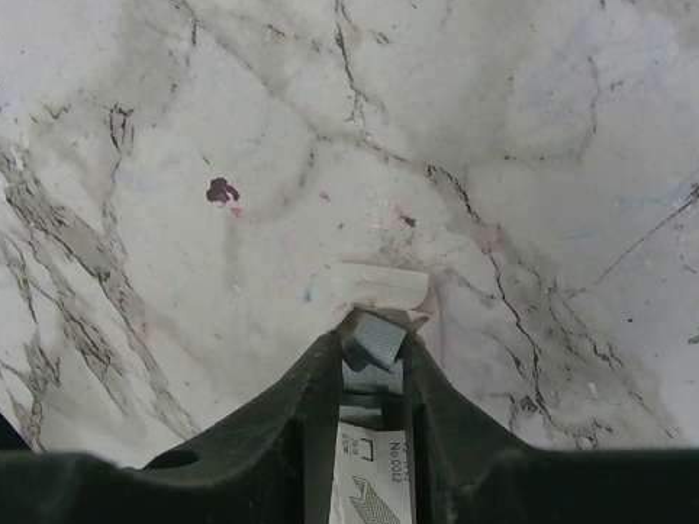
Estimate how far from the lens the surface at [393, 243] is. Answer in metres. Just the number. 0.151
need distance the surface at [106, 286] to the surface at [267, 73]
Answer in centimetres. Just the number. 9.0
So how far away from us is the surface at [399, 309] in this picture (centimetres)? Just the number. 15.6
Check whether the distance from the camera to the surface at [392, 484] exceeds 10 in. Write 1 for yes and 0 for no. 0
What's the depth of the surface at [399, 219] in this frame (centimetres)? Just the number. 14.9
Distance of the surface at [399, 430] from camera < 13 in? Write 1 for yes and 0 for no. 1
